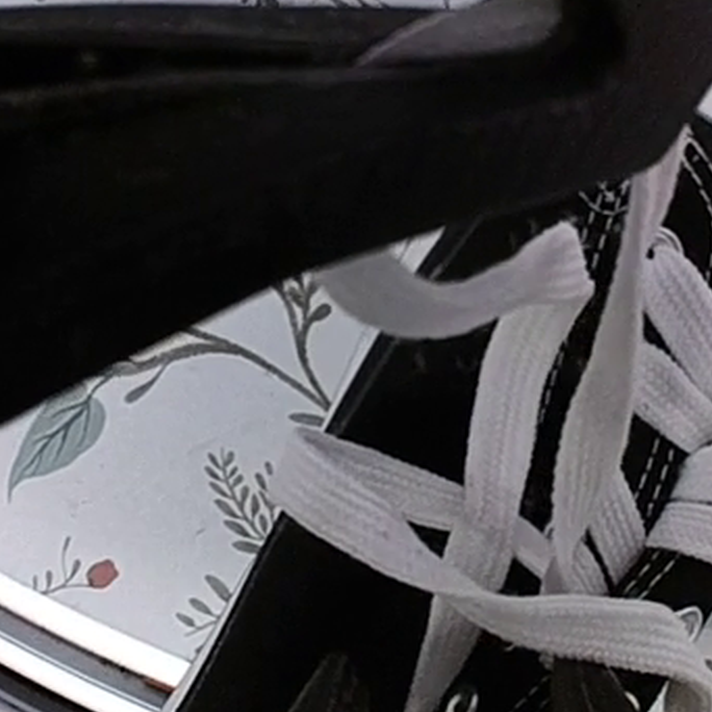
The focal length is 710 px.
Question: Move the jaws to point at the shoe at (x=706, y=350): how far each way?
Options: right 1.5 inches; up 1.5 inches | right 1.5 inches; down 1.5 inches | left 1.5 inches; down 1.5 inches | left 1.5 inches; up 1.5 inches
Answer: right 1.5 inches; up 1.5 inches

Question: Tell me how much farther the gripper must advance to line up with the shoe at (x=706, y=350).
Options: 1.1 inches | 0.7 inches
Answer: 1.1 inches

